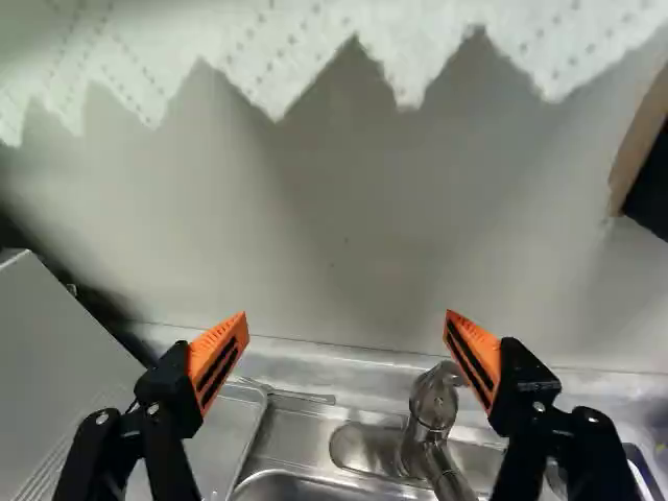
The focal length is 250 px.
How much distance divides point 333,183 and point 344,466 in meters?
0.39

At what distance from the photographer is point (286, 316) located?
0.39 m

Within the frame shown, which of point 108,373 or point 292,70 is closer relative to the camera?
point 292,70

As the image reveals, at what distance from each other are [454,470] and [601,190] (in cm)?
27.9

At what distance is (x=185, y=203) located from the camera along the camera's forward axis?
0.962 feet

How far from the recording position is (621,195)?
0.21 m

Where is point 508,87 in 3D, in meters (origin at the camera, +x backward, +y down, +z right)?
(-0.177, -0.124, 0.119)

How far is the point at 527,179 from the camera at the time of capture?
0.695 ft

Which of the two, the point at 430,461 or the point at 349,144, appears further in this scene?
the point at 430,461

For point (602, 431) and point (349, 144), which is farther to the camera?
point (349, 144)

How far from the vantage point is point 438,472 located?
23.0 centimetres

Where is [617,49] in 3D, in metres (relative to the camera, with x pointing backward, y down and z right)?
(-0.152, -0.138, 0.179)

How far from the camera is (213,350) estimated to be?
13.6 cm

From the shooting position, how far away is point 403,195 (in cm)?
24.1

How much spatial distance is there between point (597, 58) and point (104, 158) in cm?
45.2

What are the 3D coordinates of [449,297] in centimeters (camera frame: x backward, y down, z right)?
(-30.9, 4.7, 13.2)

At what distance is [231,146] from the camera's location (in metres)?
0.24

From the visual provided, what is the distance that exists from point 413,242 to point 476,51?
0.16m

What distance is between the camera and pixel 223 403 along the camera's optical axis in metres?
0.44

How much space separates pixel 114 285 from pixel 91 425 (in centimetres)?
44.4

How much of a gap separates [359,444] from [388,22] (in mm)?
484

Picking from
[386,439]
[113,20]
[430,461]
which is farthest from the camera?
[386,439]

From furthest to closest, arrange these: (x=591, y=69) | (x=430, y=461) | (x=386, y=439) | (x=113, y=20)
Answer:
(x=386, y=439), (x=430, y=461), (x=113, y=20), (x=591, y=69)
